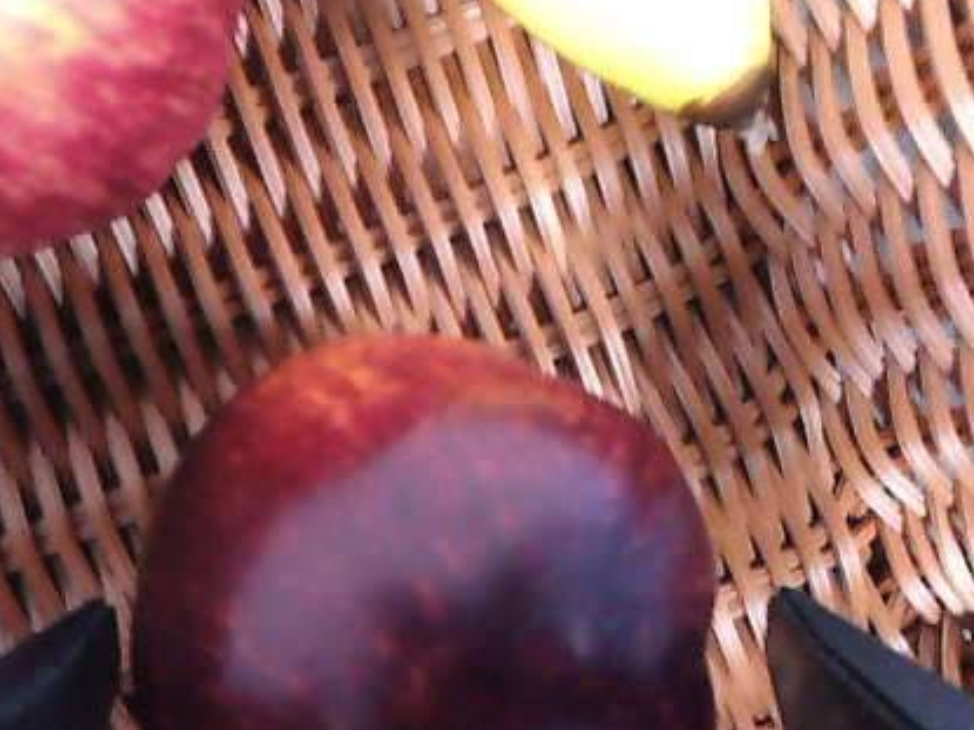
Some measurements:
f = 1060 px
### How much do the fingers need to go left or right to get in line with the apple located at column 421, row 688? (in m)
0.003 metres left.

### From the wrist camera view, how far is the basket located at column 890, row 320 from the fingertips? (in m)
0.069 metres.

